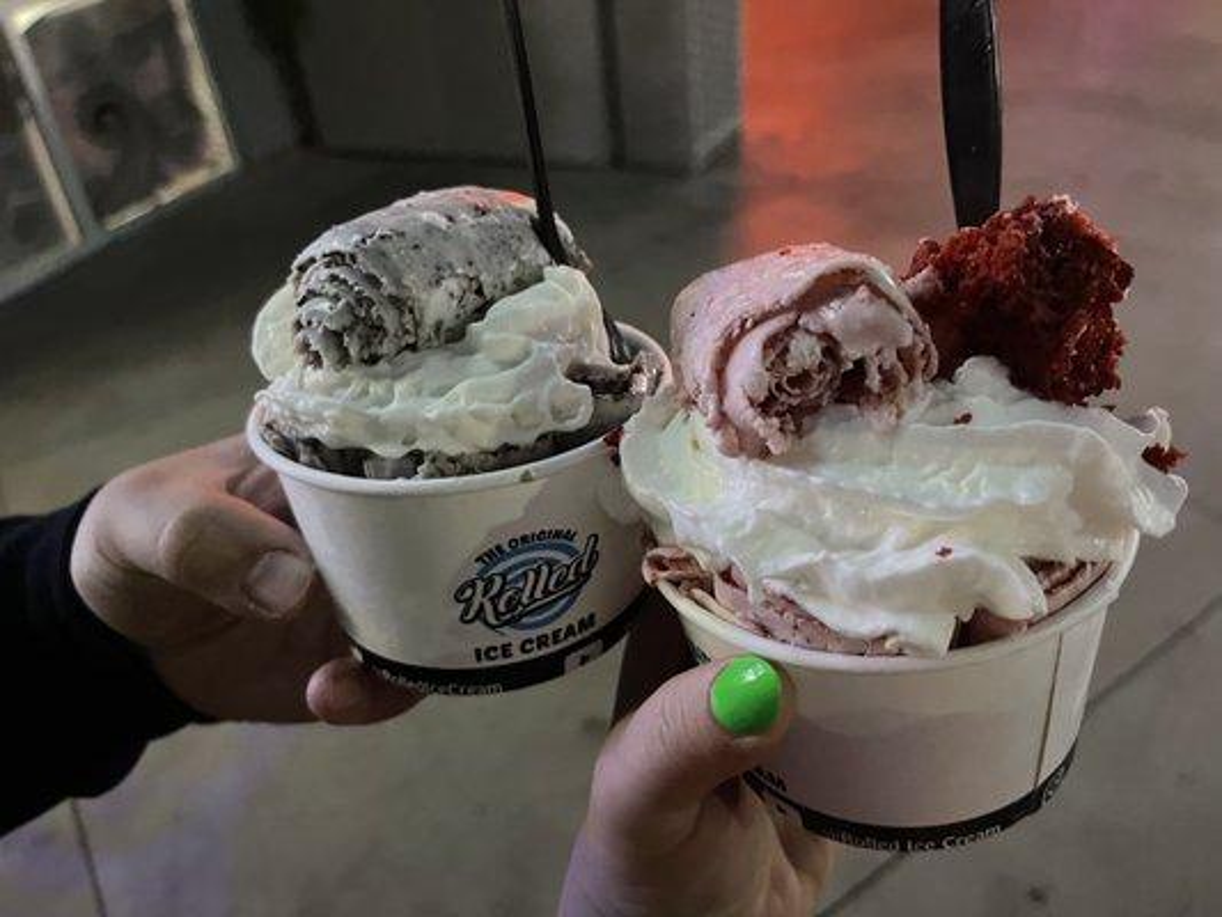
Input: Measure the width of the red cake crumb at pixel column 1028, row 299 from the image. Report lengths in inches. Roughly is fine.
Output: 2 inches
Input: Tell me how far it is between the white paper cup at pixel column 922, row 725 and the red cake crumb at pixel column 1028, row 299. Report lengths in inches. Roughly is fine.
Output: 4 inches
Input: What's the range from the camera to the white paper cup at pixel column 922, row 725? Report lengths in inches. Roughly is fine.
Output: 18 inches
